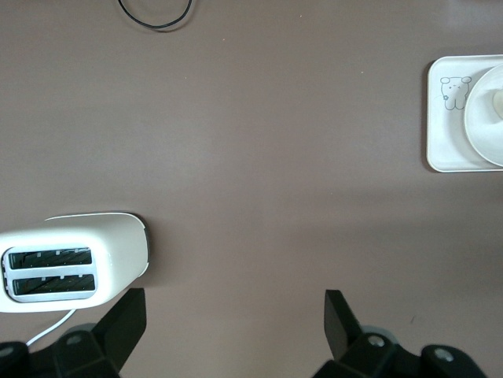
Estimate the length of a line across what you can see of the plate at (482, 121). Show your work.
Physical size ~ 15.4 cm
Opposite edges: (483, 75), (483, 157)
Apparent size = 157 - 75 = 82 px
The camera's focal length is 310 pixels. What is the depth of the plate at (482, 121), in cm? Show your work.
Distance from the camera = focal length * physical size / apparent size = 310 * 15.4 / 82 = 58.2 cm
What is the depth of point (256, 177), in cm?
60.6
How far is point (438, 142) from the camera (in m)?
0.595
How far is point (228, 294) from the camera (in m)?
0.624
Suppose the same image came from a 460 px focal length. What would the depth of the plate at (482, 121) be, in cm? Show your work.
Distance from the camera = focal length * physical size / apparent size = 460 * 15.4 / 82 = 86.4 cm
